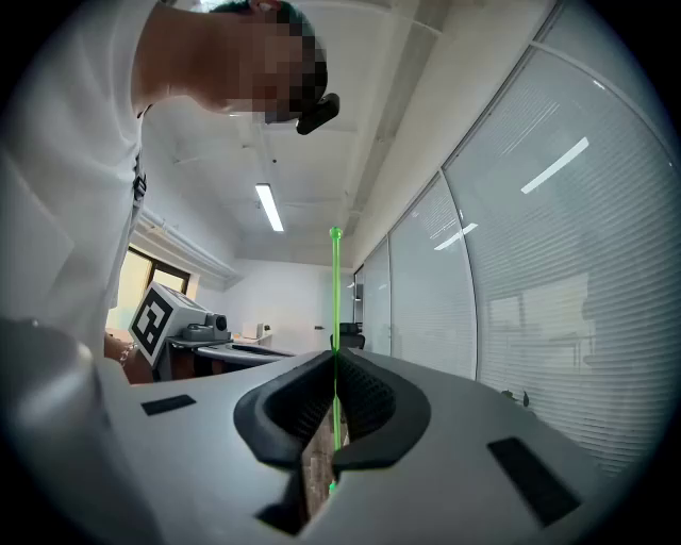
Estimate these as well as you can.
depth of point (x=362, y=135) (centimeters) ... 160
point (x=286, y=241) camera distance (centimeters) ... 409
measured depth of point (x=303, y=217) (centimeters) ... 343
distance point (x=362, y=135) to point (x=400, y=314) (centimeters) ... 210
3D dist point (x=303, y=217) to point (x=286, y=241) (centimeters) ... 98
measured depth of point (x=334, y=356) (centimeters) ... 10
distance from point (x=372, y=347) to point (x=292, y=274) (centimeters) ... 253
